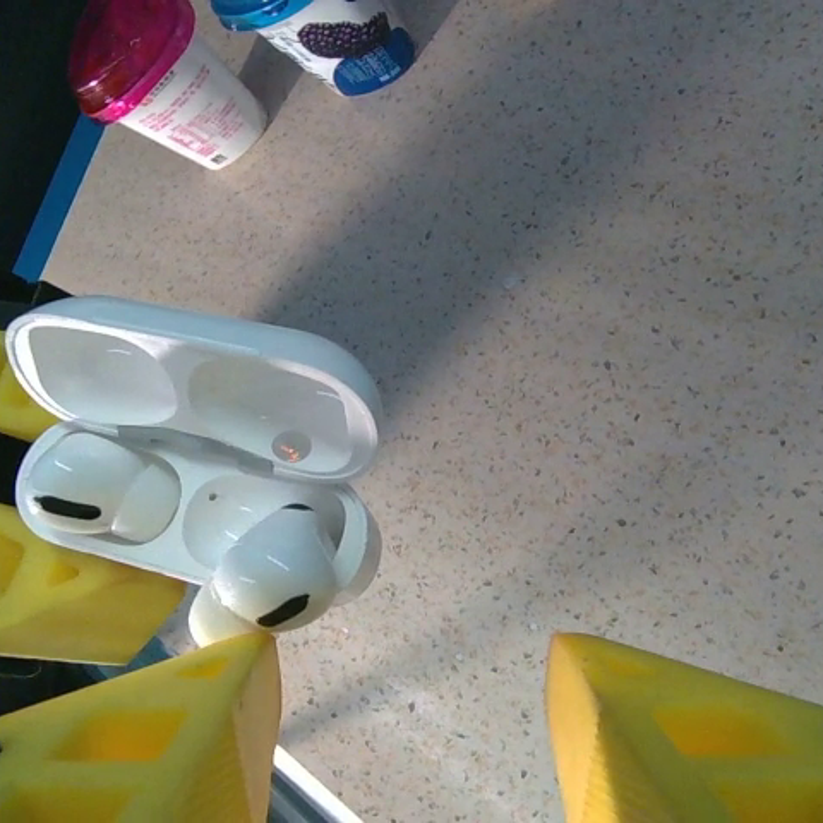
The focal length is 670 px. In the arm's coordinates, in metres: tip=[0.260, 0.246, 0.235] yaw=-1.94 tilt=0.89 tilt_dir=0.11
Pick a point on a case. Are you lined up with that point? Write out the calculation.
Case: pixel (194, 463)
Where the gripper would land, going straight down: (680, 639)
Gap right in the image ~ -0.031 m
Gap up in the image ~ 0.031 m
Image right, in the arm's axes = (cos(yaw), sin(yaw)) = (cos(-1.94), sin(-1.94)) = (-0.361, -0.933)
Image up, in the arm's axes = (-sin(yaw), cos(yaw)) = (0.933, -0.361)
Move = gap right * image right + gap up * image up = -0.031 * (-0.361, -0.933) + 0.031 * (0.933, -0.361) = (0.040, 0.018) m
Goal = tip + move = (0.260, 0.246) + (0.040, 0.018) = (0.300, 0.264) m
Length of the move = sqrt(0.040**2 + 0.018**2) = 0.044 m
Lined up (within 0.02 m)? 0.044 >= 0.02, so no
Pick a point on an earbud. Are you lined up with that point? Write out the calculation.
Earbud: pixel (268, 580)
Where the gripper would land, going straight down: (680, 639)
Gap right in the image ~ -0.014 m
Gap up in the image ~ 0.012 m
Image right, in the arm's axes = (cos(yaw), sin(yaw)) = (cos(-1.94), sin(-1.94)) = (-0.361, -0.933)
Image up, in the arm's axes = (-sin(yaw), cos(yaw)) = (0.933, -0.361)
Move = gap right * image right + gap up * image up = -0.014 * (-0.361, -0.933) + 0.012 * (0.933, -0.361) = (0.016, 0.009) m
Goal = tip + move = (0.260, 0.246) + (0.016, 0.009) = (0.276, 0.255) m
Length of the move = sqrt(0.016**2 + 0.009**2) = 0.018 m
Lined up (within 0.02 m)? 0.018 < 0.02, so yes
